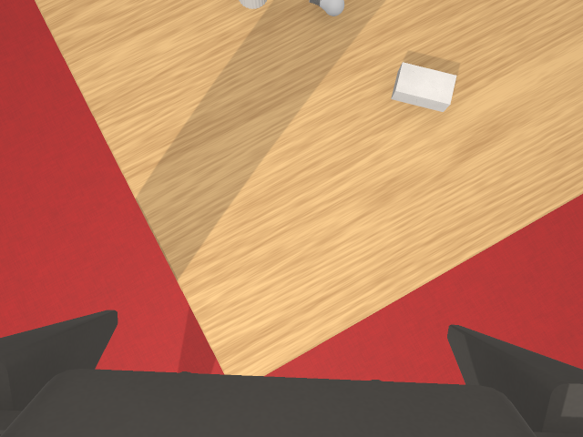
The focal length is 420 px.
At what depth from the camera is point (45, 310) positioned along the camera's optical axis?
1304mm

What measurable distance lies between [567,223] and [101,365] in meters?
1.532

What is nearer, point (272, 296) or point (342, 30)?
point (272, 296)

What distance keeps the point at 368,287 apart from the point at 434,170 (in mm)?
131

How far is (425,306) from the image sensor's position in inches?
51.22

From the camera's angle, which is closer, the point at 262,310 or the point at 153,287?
the point at 262,310

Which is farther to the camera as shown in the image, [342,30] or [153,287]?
[153,287]

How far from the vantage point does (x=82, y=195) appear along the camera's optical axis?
4.448 feet

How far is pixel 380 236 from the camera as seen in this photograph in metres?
0.398

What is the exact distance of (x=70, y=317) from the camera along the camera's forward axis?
130.1 cm

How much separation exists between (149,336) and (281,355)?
1.034 metres

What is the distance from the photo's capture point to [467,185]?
40.5 cm

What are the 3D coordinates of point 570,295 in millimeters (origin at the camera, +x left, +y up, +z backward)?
(-874, -241, -1304)

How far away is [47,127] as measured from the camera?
1388mm

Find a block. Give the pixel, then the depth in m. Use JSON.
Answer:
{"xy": [424, 87], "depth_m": 0.399}

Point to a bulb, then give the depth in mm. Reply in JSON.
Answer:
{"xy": [330, 5], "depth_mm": 413}

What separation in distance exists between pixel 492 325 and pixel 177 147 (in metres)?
1.216

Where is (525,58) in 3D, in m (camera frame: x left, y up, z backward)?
(-0.237, 0.162, -0.423)

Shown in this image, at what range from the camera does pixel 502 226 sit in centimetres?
39.9
